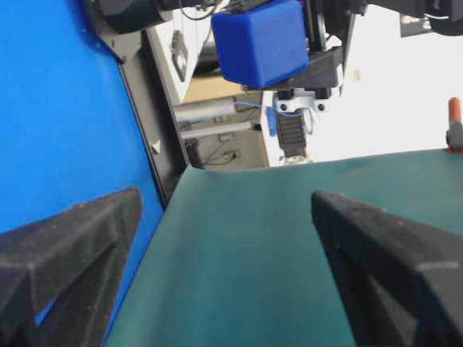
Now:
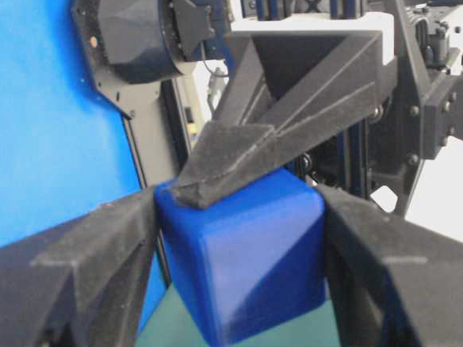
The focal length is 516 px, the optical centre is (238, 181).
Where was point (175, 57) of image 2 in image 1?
[158, 6]
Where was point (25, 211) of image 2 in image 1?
[59, 130]
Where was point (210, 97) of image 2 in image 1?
[175, 57]
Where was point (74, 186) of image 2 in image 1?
[89, 115]
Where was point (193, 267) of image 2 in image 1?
[247, 35]
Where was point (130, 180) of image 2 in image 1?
[127, 115]
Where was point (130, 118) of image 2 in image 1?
[123, 62]
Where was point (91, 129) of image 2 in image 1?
[95, 70]
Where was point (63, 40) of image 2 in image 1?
out of view
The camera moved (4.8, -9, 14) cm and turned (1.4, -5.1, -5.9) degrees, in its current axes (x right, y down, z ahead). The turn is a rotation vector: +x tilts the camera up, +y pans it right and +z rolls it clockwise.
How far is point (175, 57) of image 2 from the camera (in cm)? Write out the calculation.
Match in image 1: (158, 6)
Lens distortion: small
Corrected for the turn = (158, 6) rotated by (-1.4, 5.1, 5.9) degrees = (222, 16)
Parallax in x = 222 − 175 = 47 px
Pixels from centre = 222 − 238 = -16 px
Depth = (focal length × move right − pixels from centre × move ahead) / parallax = (516 × 4.8 − (-16) × 14) / 47 = (2476.8 − (-224)) / 47 = 2700.8 / 47 = 57.5 cm
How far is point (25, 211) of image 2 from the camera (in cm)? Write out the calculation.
Match in image 1: (59, 130)
Lens distortion: small
Corrected for the turn = (59, 130) rotated by (-1.4, 5.1, 5.9) degrees = (115, 129)
Parallax in x = 115 − 25 = 90 px
Pixels from centre = 115 − 238 = -123 px
Depth = (focal length × move right − pixels from centre × move ahead) / parallax = (516 × 4.8 − (-123) × 14) / 90 = (2476.8 − (-1722)) / 90 = 4198.8 / 90 = 46.7 cm
